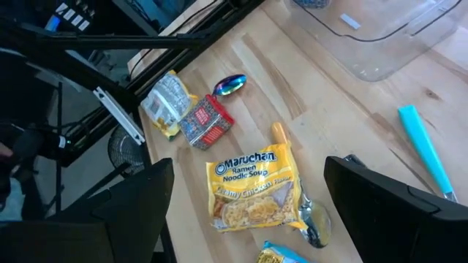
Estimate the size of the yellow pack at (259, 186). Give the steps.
Real size ≈ 13.4 cm
Endpoints: (209, 192), (298, 183)
Apparent size = √((298 - 209)² + (192 - 183)²) = 89 px
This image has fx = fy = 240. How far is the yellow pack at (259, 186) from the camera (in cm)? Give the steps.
Distance from the camera = focal length × real size / apparent size = 240 × 13.4 / 89 = 36.1 cm
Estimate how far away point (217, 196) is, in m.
0.35
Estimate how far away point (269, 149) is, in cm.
35.5
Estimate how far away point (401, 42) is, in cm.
34.6
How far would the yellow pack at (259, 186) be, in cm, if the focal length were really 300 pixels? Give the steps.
Distance from the camera = focal length × real size / apparent size = 300 × 13.4 / 89 = 45.2 cm
